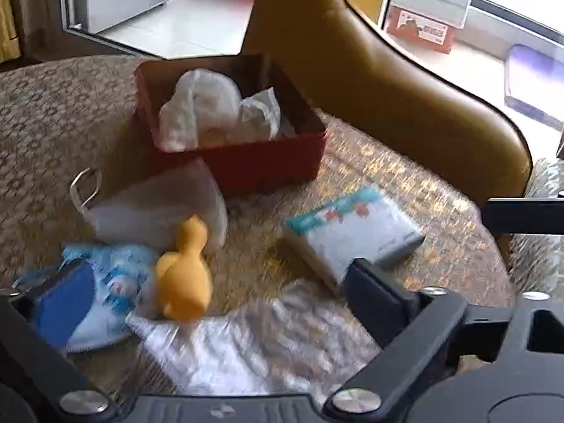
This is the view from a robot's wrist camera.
> Should a gripper that must stay clear of the loop handle at x=76, y=196 avoid moving right from the tan leather chair at x=350, y=51, as seen by the camera?
Options: yes | no
no
> If this picture were rotated 180 degrees, would the yellow soft duck toy at x=186, y=275 end up to the left or right of the white-and-teal wrapped tissue pack at x=353, y=235?
Options: right | left
right
> To widen the gap between the yellow soft duck toy at x=186, y=275 and the tan leather chair at x=350, y=51, which way in the picture should the yellow soft duck toy at x=186, y=275 be slid, left or right?
Options: left | right
left
> Suppose the lens is sharp at the distance of the tan leather chair at x=350, y=51. Is the blue-and-white printed soft pack at x=114, y=287 blurry from being in front of the focus or behind the focus?
Options: behind the focus | in front of the focus
in front of the focus
